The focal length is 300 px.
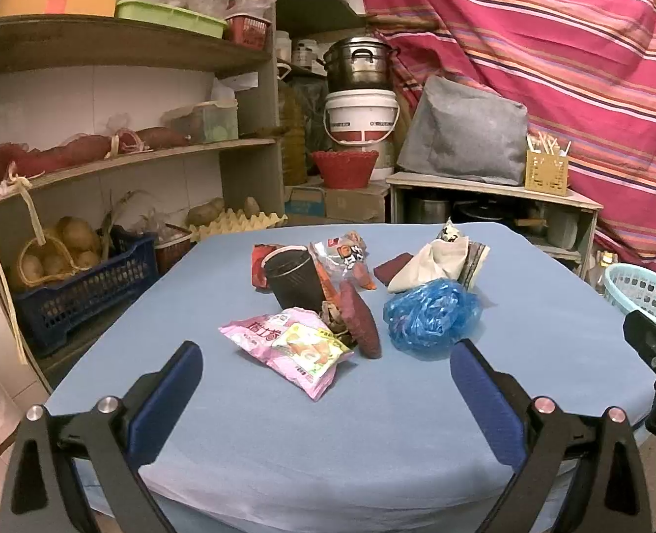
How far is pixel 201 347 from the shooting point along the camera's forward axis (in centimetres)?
31.5

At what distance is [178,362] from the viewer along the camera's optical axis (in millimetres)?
87

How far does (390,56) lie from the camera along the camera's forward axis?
1027 millimetres

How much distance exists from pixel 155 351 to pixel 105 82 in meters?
0.749

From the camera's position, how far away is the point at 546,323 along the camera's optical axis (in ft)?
0.986

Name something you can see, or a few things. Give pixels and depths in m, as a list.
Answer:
- blue table [373,432]: 0.211 m

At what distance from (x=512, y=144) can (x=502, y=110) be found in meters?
0.123

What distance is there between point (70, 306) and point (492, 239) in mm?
850

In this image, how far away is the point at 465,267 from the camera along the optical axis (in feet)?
1.089

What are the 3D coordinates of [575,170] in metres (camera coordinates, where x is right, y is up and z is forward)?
(1.075, 0.400, 0.936)

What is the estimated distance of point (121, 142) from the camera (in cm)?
53.4

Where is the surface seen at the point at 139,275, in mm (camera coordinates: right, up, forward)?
(-403, -23, 561)

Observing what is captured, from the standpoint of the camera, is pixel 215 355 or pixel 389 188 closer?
pixel 215 355

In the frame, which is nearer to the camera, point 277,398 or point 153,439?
point 153,439

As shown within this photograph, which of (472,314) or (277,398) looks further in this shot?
(472,314)

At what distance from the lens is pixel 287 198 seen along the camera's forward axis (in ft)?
3.390

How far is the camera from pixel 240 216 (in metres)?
1.013

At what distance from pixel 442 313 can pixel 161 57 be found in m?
0.920
